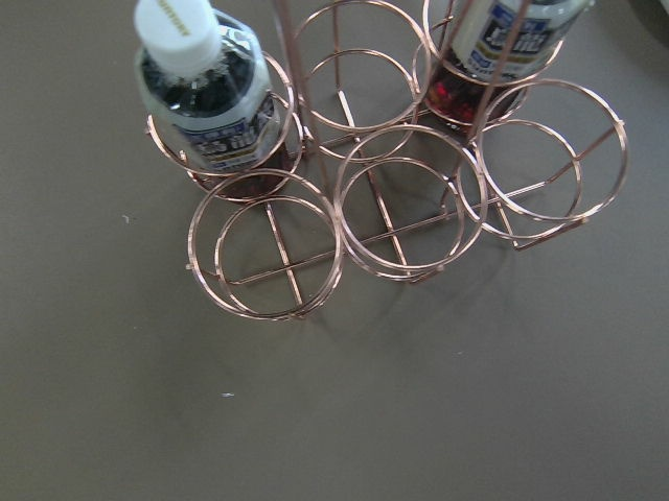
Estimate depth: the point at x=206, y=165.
The point at x=206, y=165 sits about 0.272 meters away.
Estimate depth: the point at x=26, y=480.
The point at x=26, y=480 sits about 0.364 meters away.
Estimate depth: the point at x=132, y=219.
The point at x=132, y=219 sits about 0.394 meters away.
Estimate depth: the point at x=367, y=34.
The point at x=367, y=34 sits about 0.417 meters away.
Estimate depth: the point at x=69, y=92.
The point at x=69, y=92 sits about 0.411 meters away.
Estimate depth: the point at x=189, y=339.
The point at x=189, y=339 sits about 0.378 meters away.
